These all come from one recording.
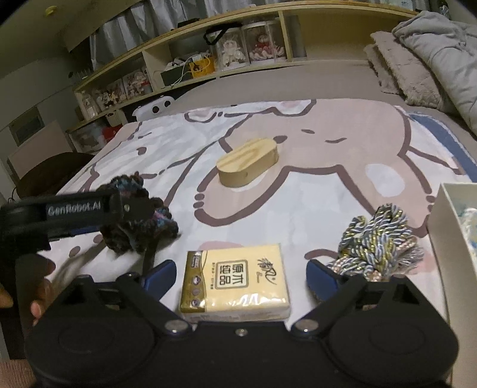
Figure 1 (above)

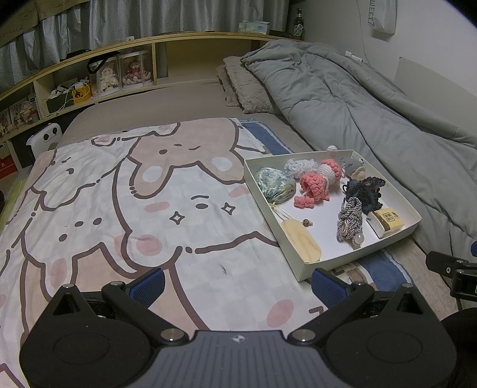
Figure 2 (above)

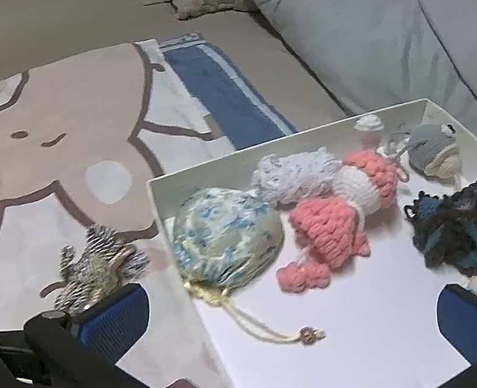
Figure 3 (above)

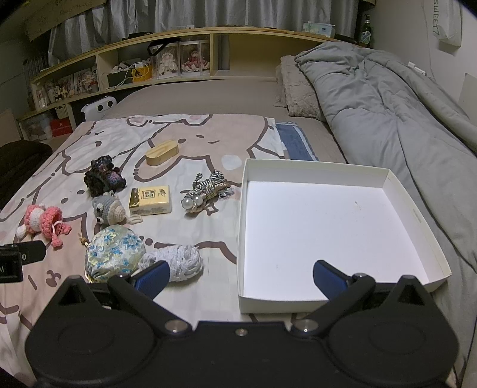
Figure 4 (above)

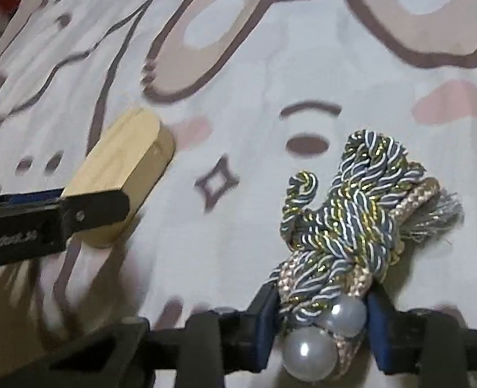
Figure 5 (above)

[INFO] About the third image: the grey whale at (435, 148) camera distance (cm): 39.6
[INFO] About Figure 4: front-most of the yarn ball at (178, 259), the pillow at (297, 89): yarn ball
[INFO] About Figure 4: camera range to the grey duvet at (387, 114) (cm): 51.8
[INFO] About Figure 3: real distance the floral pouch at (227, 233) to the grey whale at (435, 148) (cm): 22.0
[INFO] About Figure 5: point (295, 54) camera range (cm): 26.7
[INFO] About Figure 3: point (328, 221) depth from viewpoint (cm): 32.7
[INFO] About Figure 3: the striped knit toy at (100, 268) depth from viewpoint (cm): 33.2
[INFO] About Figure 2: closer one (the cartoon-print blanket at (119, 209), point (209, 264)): point (209, 264)
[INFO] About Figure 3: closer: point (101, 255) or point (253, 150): point (101, 255)
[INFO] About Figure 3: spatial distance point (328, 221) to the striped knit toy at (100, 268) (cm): 18.1
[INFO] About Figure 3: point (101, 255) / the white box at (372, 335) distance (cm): 22.2
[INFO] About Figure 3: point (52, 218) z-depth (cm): 40.1
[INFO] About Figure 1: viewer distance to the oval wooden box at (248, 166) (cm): 25.5
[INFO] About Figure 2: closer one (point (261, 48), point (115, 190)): point (115, 190)
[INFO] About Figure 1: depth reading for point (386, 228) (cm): 13.8
